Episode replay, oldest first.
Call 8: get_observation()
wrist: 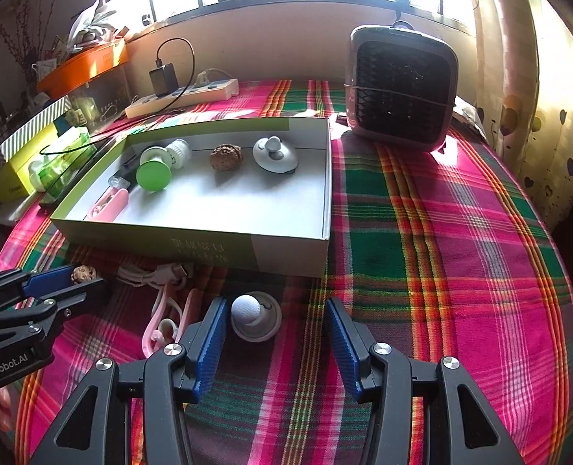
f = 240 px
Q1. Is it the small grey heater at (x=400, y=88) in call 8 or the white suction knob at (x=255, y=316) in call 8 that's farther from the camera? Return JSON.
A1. {"result": "small grey heater"}

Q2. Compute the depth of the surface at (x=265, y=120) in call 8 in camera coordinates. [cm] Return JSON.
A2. {"result_cm": 21.3}

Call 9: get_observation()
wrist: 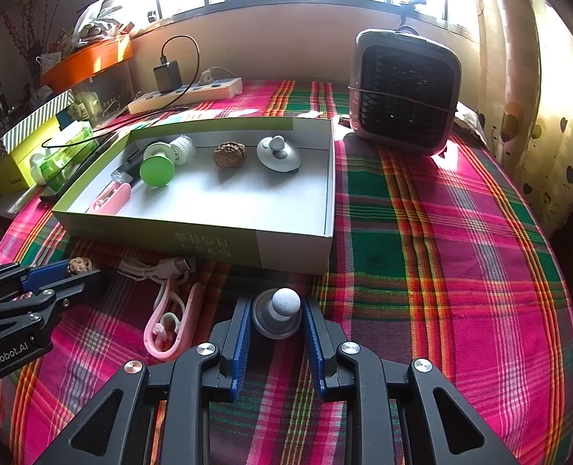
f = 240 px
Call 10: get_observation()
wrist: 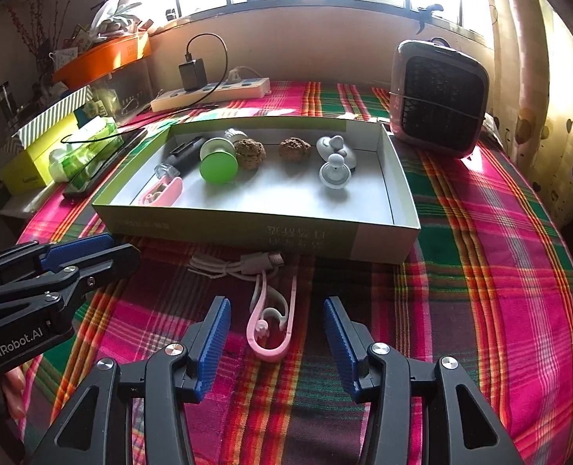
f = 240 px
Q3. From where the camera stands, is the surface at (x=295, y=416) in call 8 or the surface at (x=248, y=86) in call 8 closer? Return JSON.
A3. {"result": "surface at (x=295, y=416) in call 8"}

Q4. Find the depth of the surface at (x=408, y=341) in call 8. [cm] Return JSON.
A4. {"result_cm": 10.9}

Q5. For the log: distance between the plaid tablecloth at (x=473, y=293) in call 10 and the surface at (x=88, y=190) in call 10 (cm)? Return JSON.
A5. {"result_cm": 40.3}

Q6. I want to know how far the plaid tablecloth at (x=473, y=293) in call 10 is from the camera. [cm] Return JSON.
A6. {"result_cm": 12.7}

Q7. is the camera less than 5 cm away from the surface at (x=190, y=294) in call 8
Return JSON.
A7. {"result": false}

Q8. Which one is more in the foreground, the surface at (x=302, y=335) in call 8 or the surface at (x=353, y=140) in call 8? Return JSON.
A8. {"result": "surface at (x=302, y=335) in call 8"}

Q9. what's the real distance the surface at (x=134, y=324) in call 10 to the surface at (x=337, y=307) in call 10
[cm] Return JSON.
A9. {"result_cm": 12.5}

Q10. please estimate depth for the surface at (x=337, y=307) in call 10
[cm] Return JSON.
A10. {"result_cm": 10.4}

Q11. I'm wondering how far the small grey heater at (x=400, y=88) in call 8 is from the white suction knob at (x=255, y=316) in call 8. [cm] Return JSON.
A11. {"result_cm": 23.0}

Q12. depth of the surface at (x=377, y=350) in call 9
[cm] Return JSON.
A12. {"result_cm": 11.0}

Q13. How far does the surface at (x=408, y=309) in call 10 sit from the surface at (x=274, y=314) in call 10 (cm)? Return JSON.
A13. {"result_cm": 8.0}

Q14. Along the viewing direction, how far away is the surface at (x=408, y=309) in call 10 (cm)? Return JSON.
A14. {"result_cm": 12.6}

